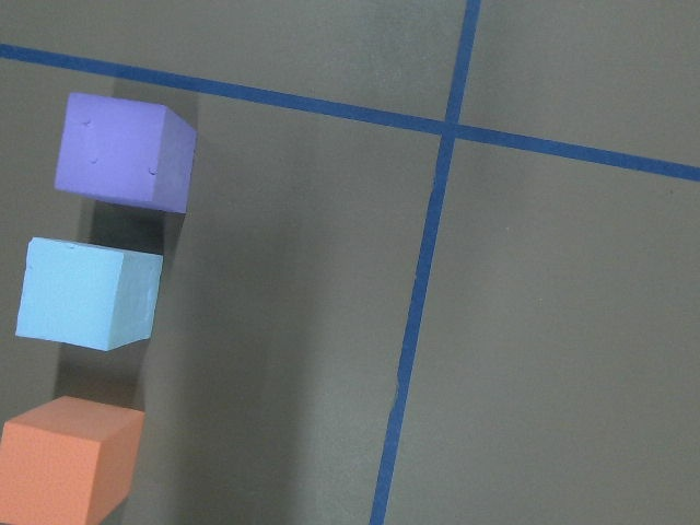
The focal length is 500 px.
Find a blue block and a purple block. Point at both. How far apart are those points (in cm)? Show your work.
Blue block: pixel (89, 294), depth: about 29.7 cm
Purple block: pixel (127, 150), depth: about 30.7 cm
Offset across the image: about 8.9 cm
Depth offset = 30.7 - 29.7 = 1.0 cm
Distance = sqrt(offset across the image^2 + depth offset^2) = sqrt(8.9^2 + 1.0^2) = 9.0 cm
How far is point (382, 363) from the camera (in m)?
0.364
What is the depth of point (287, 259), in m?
0.366
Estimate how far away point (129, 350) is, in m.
0.366
